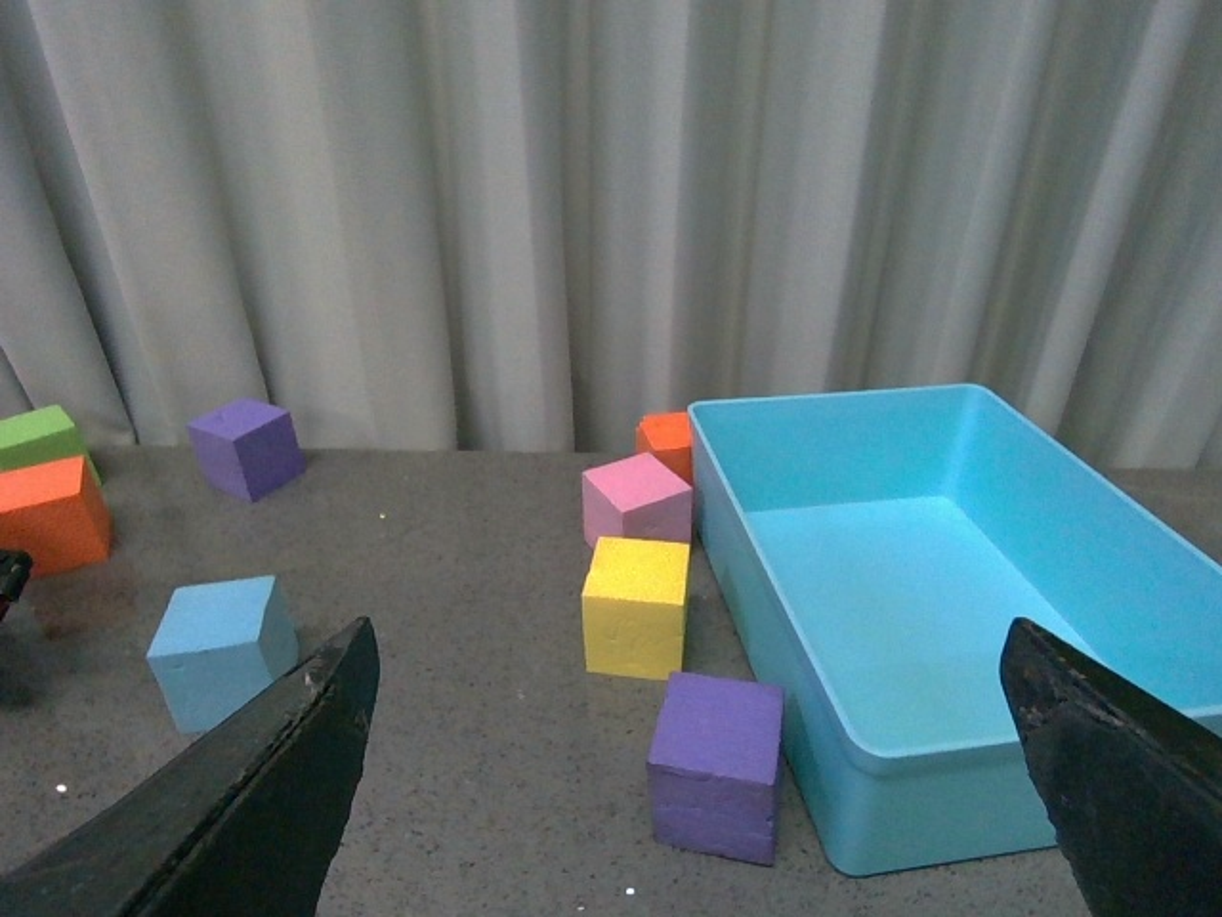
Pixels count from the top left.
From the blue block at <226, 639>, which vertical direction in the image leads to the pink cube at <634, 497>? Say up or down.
up
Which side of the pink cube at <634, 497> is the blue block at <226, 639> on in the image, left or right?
left
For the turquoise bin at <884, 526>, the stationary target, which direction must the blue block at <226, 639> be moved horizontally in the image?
right
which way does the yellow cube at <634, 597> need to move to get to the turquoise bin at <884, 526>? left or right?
right
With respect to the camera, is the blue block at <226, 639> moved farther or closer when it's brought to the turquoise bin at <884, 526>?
farther
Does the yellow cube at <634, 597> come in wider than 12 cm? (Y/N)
N
